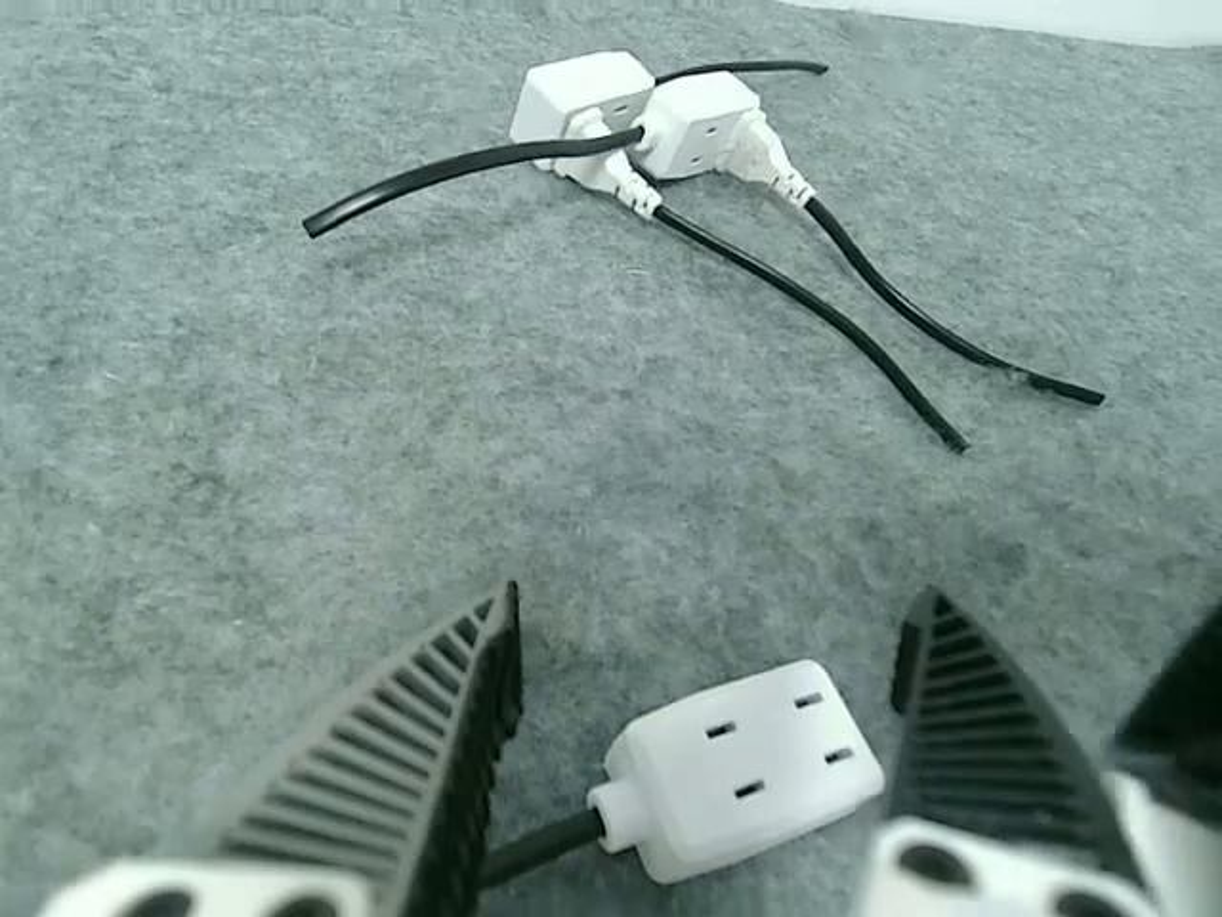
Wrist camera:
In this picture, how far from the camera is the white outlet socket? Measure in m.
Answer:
0.166
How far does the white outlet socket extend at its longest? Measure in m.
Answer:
0.056
